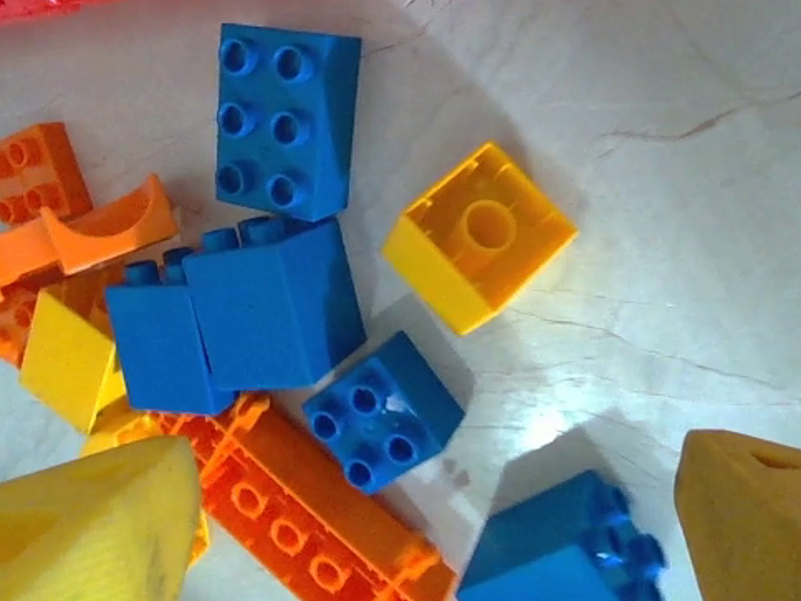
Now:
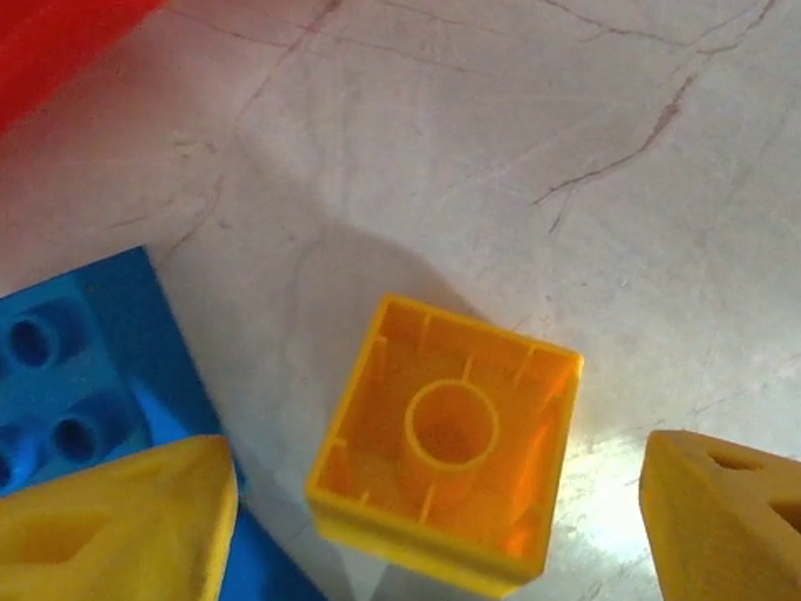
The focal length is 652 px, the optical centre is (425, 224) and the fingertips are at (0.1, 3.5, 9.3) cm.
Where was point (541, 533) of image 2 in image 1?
[507, 300]
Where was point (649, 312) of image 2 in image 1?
[631, 231]
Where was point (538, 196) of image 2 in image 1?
[606, 132]
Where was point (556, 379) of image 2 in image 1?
[557, 237]
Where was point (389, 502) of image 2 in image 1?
[432, 247]
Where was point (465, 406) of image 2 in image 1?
[501, 222]
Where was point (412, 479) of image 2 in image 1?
[454, 241]
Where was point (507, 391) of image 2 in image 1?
[528, 229]
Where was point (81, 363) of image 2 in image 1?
[306, 88]
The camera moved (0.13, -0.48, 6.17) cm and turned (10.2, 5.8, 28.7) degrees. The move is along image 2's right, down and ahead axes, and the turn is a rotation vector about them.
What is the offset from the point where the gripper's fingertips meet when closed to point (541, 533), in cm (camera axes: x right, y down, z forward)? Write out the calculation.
In image 1: (507, 300)
Lens distortion: small
With the camera's turn undone = (507, 300) rotated by (-10.2, -5.8, -28.7) degrees = (500, 381)
Disparity in y = 381 − 533 = -152 px
Pixels from centre = 381 − 224 = 157 px
Depth = (focal length × move down − pixels from centre × move ahead) / disparity = (652 × (-0.48) − 157 × 6.17) / (-152) = (-312.96 − 968.69) / (-152) = -1281.65 / (-152) = 8.4 cm
Right of the camera = (x − centre x) × depth / focal length = (541 − 425) × 8.4 / 652 = 1.5 cm
Down from the camera = (y − centre y) × depth / focal length = (533 − 224) × 8.4 / 652 = 4.0 cm
From the fingertips = (right, down, depth) − fingertips = (1.5, 4.0, 8.4) − (0.1, 3.5, 9.3) = (1.4, 0.5, -0.9) cm
Between the fingers? yes
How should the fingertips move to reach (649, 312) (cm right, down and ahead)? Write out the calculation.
In image 1: (631, 231)
Lens distortion: small
With the camera's turn undone = (631, 231) rotated by (-10.2, -5.8, -28.7) degrees = (570, 259)
Disparity in x = 570 − 649 = -79 px
Pixels from centre = 570 − 425 = 145 px
Depth = (focal length × move right − pixels from centre × move ahead) / disparity = (652 × 0.13 − 145 × 6.17) / (-79) = (84.76 − 894.65) / (-79) = -809.89 / (-79) = 10.3 cm
Right of the camera = (x − centre x) × depth / focal length = (649 − 425) × 10.3 / 652 = 3.5 cm
Down from the camera = (y − centre y) × depth / focal length = (312 − 224) × 10.3 / 652 = 1.4 cm
From the fingertips = (right, down, depth) − fingertips = (3.5, 1.4, 10.3) − (0.1, 3.5, 9.3) = (3.4, -2.1, 1.0) cm
Between the fingers? no
